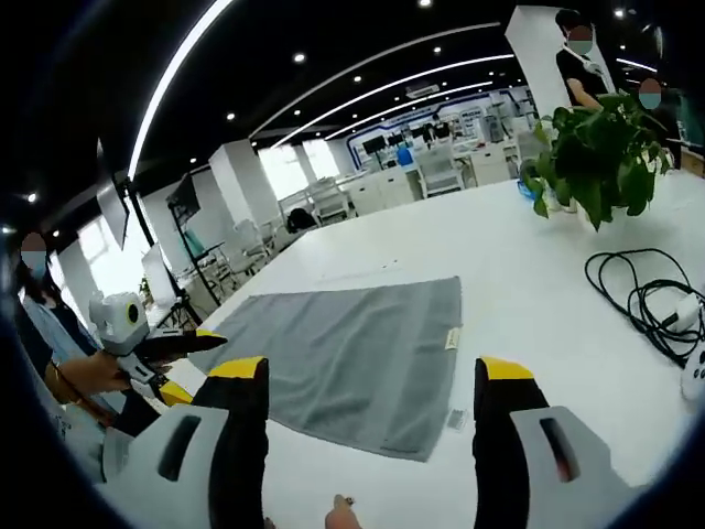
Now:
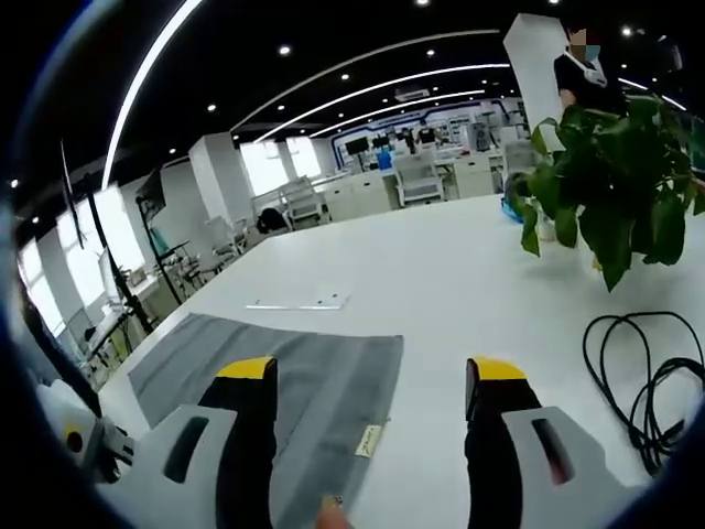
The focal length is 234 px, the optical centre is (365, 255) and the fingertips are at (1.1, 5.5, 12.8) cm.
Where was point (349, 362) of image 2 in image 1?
[424, 296]
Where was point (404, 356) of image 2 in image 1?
[463, 289]
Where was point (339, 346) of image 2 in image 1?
[412, 289]
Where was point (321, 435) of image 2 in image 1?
[415, 343]
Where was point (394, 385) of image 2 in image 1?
[461, 305]
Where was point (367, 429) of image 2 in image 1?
[449, 332]
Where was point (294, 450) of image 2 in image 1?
[396, 359]
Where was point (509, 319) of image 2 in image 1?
[531, 260]
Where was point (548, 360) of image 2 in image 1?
[562, 282]
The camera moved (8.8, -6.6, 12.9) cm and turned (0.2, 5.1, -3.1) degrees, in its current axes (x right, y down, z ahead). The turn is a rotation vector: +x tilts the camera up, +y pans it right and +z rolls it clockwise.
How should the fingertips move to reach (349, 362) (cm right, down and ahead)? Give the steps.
Same point in image 1: (424, 296)
Lens distortion: too large to triangulate
Depth ≈ 30.4 cm
Right of the camera ≈ -2.3 cm
Down from the camera ≈ 14.9 cm
From the fingertips = (right, down, depth) − fingertips = (-2.3, 14.9, 30.4) − (1.1, 5.5, 12.8) = (-3.4, 9.4, 17.6) cm
Would closing now pinch that exact spot? no
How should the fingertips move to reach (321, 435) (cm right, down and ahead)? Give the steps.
Same point in image 1: (415, 343)
Lens distortion: too large to triangulate
Depth ≈ 20.3 cm
Right of the camera ≈ -5.1 cm
Down from the camera ≈ 20.5 cm
From the fingertips = (right, down, depth) − fingertips = (-5.1, 20.5, 20.3) − (1.1, 5.5, 12.8) = (-6.2, 15.0, 7.5) cm
Would closing now pinch that exact spot? no
